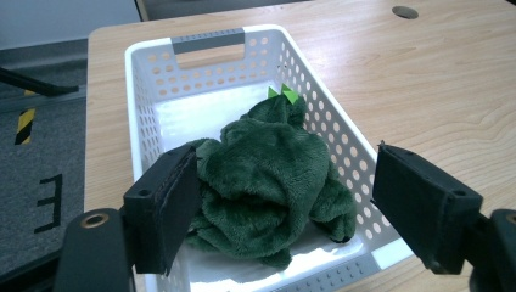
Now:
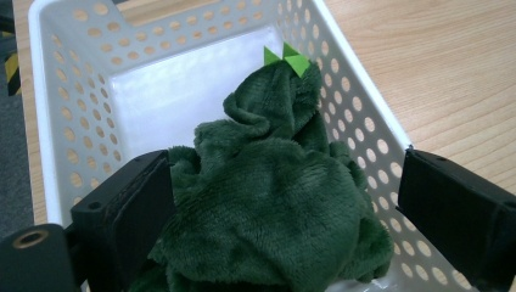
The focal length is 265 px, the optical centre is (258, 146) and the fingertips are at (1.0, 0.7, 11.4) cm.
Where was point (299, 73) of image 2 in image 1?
[292, 102]
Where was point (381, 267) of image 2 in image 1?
[348, 216]
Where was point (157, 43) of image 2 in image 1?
[193, 83]
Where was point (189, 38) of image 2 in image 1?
[214, 83]
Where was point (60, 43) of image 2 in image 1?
[136, 72]
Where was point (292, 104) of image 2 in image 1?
[287, 119]
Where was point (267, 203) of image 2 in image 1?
[274, 148]
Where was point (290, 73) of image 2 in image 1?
[285, 101]
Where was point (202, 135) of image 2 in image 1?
[228, 129]
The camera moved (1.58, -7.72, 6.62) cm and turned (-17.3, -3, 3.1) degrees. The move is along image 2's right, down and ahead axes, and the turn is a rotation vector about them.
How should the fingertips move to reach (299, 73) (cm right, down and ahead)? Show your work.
Same point in image 1: (292, 102)
Lens distortion: small
Without the rotation = (292, 102) rotated by (17.3, 3, -3.1) degrees = (306, 9)
Disparity in y = 9 - 73 = -64 px
Pixels from centre = 9 - 146 = -137 px
Depth = (focal length * move down - pixels from centre * move ahead) / disparity = (265 * (-7.72) - (-137) * 6.62) / (-64) = (-2045.8 - (-906.94)) / (-64) = -1138.86 / (-64) = 17.8 cm
Right of the camera = (x - centre x) * depth / focal length = (299 - 258) * 17.8 / 265 = 2.8 cm
Down from the camera = (y - centre y) * depth / focal length = (73 - 146) * 17.8 / 265 = -4.9 cm
Offset = (right, down, depth) - fingertips = (2.8, -4.9, 17.8) - (1.0, 0.7, 11.4) = (1.8, -5.6, 6.4) cm
Is that point where the fingertips would close? no
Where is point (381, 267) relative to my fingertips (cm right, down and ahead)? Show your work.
Same point in image 1: (348, 216)
Lens distortion: small
Without the rotation = (348, 216) rotated by (17.3, 3, -3.1) degrees = (362, 130)
Disparity in y = 130 - 267 = -137 px
Pixels from centre = 130 - 146 = -16 px
Depth = (focal length * move down - pixels from centre * move ahead) / disparity = (265 * (-7.72) - (-16) * 6.62) / (-137) = (-2045.8 - (-105.92)) / (-137) = -1939.88 / (-137) = 14.2 cm
Right of the camera = (x - centre x) * depth / focal length = (381 - 258) * 14.2 / 265 = 6.6 cm
Down from the camera = (y - centre y) * depth / focal length = (267 - 146) * 14.2 / 265 = 6.5 cm
Offset = (right, down, depth) - fingertips = (6.6, 6.5, 14.2) - (1.0, 0.7, 11.4) = (5.6, 5.8, 2.8) cm
Is that point where the fingertips would close? no
